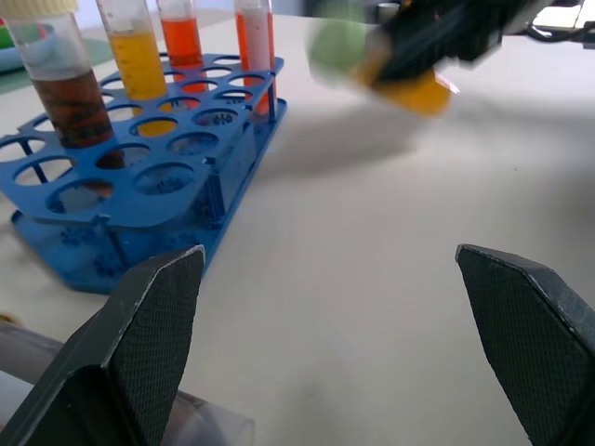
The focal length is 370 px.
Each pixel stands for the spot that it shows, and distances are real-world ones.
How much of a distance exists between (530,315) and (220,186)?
15.5cm

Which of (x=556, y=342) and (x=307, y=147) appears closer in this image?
(x=556, y=342)

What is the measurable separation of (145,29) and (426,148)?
211 millimetres

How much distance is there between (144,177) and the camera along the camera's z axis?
0.18 meters

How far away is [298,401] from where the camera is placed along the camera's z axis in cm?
13.3

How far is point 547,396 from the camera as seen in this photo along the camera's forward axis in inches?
2.58

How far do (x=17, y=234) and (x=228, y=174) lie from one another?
131 mm

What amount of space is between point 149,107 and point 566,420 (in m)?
0.26

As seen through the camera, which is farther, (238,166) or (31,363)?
(238,166)

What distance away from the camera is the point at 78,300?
175 millimetres

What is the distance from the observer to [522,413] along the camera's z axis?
2.89 inches

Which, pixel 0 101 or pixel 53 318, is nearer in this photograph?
pixel 53 318

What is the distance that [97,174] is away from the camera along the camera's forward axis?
178 millimetres

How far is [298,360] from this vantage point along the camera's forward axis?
14.6 centimetres

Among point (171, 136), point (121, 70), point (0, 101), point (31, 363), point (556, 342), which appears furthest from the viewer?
point (0, 101)

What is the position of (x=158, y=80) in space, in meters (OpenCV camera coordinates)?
(-0.097, -0.099, 0.252)

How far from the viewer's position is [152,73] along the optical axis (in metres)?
0.25

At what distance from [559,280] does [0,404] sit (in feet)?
0.52

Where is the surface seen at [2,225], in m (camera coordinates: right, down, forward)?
(-0.181, 0.001, 0.222)

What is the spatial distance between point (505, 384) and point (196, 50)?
0.32 metres

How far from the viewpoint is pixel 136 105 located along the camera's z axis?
0.25 m

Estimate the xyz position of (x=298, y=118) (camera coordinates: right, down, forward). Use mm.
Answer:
(0, -94, 328)

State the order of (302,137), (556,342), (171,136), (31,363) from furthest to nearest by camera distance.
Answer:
(302,137), (171,136), (31,363), (556,342)
